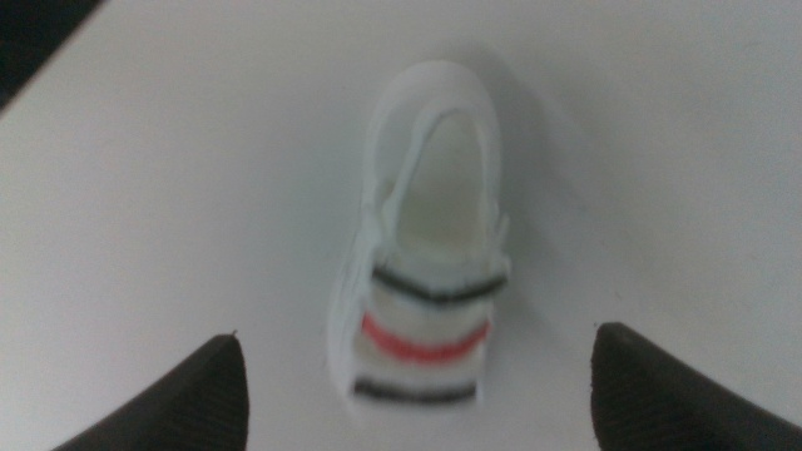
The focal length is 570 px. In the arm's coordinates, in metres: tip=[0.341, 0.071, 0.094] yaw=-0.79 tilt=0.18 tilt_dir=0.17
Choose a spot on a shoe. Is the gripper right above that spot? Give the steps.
Shoe: pixel (420, 282)
Going straight down, the gripper lands at: (401, 290)
Error right in the picture ≈ 0.005 m
Error up in the picture ≈ 0.002 m
Picture right, in the arm's axes = (cos(yaw), sin(yaw)) = (cos(-0.79), sin(-0.79)) = (0.704, -0.710)
Picture up, in the arm's axes = (-sin(yaw), cos(yaw)) = (0.710, 0.704)
Move = error right × picture right + error up × picture up = 0.005 × (0.704, -0.710) + 0.002 × (0.710, 0.704) = (0.005, -0.002) m
Target = tip + move = (0.341, 0.071) + (0.005, -0.002) = (0.346, 0.069) m
Length of the move = √(0.005² + (-0.002)²) = 0.005 m
Lined up (within 0.02 m)? 0.005 < 0.02, so yes
